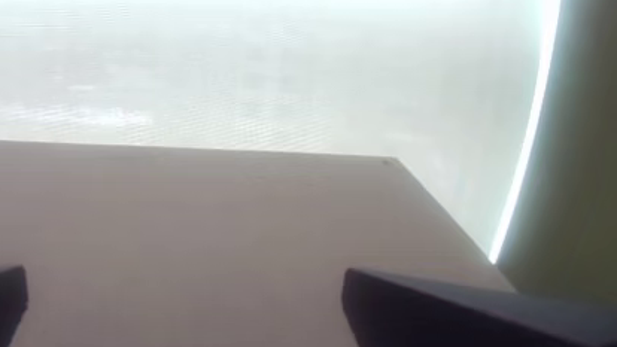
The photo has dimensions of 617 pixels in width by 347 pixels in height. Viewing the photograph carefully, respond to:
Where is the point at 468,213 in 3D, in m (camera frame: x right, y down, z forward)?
(0.274, 0.068, 0.839)

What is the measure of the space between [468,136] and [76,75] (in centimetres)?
58.3

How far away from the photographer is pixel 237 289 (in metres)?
0.333

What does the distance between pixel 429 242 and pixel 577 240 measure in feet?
1.410

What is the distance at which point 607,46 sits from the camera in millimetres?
654

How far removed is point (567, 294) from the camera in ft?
2.383

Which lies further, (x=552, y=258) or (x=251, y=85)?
(x=552, y=258)

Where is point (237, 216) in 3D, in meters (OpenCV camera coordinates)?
(-0.059, 0.036, 0.427)

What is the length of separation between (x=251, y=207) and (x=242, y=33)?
289mm

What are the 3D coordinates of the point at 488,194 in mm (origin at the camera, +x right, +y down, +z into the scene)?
(308, 37, 834)

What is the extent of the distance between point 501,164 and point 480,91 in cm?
13.8

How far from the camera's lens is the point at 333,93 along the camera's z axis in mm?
699

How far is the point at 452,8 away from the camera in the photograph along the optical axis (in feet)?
2.275

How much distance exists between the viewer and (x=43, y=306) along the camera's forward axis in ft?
0.908

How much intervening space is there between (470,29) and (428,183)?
24.4 centimetres

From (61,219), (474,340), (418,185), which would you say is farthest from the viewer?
(418,185)

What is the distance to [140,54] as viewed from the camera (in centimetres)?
61.9

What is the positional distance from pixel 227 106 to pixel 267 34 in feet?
0.358

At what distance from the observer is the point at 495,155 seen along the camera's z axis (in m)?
0.808

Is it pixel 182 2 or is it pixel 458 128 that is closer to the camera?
pixel 182 2

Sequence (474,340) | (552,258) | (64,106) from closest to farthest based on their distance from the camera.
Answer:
(474,340)
(64,106)
(552,258)

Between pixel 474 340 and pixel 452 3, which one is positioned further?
pixel 452 3

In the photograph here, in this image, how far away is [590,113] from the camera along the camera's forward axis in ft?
2.280
